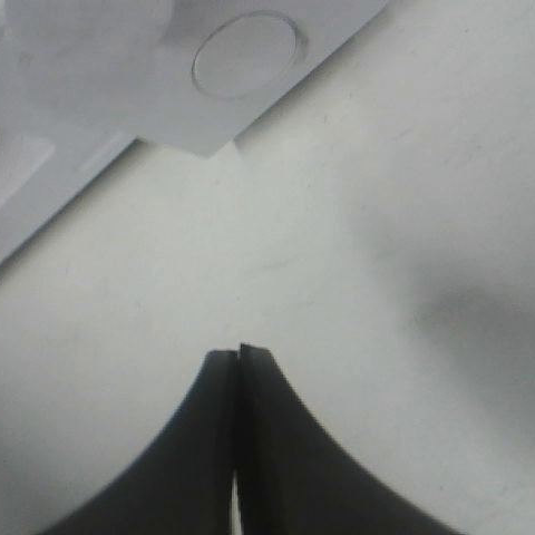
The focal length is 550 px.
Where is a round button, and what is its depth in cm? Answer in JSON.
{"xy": [251, 50], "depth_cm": 17.3}
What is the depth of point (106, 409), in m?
0.26
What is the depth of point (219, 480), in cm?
7.1
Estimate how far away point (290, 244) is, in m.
0.21
